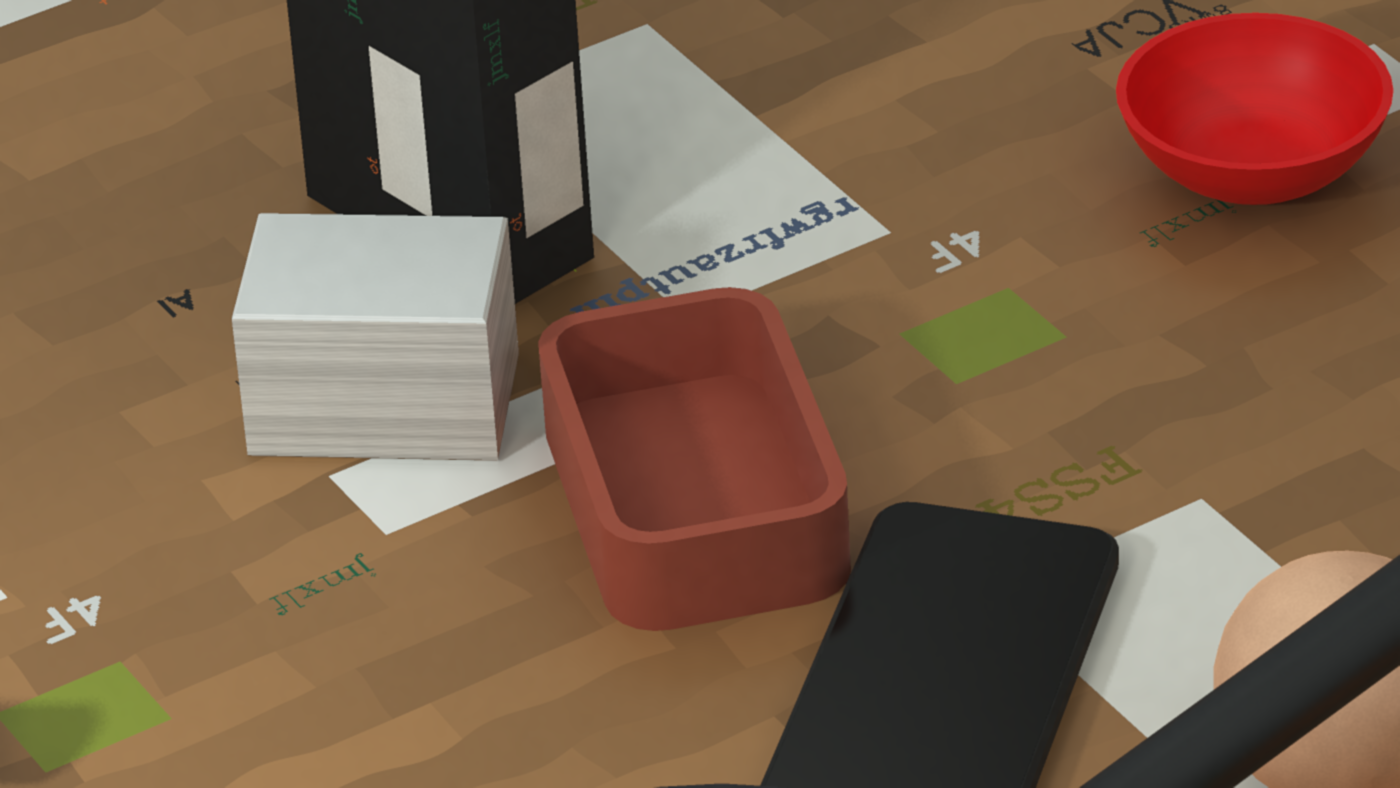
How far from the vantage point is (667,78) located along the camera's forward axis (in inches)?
74.86

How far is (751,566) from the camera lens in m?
1.686

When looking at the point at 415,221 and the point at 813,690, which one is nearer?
the point at 813,690

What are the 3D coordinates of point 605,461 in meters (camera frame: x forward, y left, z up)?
(1.748, 0.026, -0.019)

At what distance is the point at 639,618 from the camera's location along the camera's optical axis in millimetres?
1691

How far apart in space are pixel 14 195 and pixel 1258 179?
14.50 inches

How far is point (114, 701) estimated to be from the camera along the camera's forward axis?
66.14 inches

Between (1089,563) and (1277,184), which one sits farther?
(1277,184)

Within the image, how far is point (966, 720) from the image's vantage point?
1644 mm

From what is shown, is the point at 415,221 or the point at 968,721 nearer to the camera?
the point at 968,721

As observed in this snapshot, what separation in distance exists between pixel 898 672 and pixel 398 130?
249mm

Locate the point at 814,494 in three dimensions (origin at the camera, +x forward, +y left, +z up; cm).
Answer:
(172.0, -3.1, -2.7)

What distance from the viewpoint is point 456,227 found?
176.0cm

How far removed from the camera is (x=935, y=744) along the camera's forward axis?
5.370 ft

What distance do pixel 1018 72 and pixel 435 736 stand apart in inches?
13.43

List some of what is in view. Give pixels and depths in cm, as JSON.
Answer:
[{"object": "bowl", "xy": [1254, 104], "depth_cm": 186.5}, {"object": "tray", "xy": [694, 459], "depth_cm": 174.6}]

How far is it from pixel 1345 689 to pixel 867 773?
0.567 ft

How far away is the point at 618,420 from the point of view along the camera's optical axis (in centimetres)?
176.2
